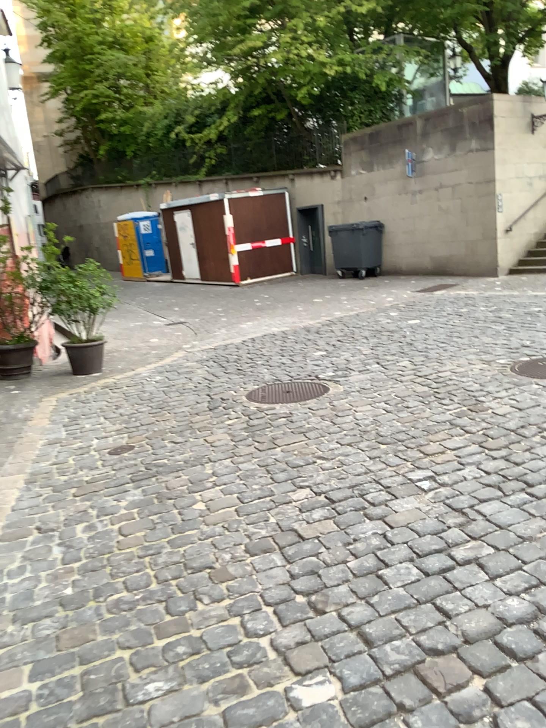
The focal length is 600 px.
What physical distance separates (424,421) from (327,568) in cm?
184

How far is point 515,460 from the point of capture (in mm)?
3305

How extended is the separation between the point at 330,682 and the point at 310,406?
2.87 m

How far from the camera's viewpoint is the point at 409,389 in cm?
480

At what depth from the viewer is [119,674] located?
202cm

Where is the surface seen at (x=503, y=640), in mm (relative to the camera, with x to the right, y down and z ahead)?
(754, 914, 1985)

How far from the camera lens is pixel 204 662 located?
80.4 inches

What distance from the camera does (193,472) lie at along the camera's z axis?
3629 mm

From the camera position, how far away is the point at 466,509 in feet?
9.32

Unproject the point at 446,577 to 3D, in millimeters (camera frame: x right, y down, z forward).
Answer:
(670, 837, 2346)

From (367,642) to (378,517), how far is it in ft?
2.81

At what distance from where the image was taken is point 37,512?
3.29 meters

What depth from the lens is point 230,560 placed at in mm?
2633

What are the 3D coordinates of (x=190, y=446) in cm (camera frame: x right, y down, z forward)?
(-56, 57, 407)

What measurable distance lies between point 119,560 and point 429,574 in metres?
1.35

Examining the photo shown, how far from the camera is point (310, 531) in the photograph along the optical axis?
2.80m

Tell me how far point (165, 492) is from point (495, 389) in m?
2.61

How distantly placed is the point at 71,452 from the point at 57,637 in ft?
6.83
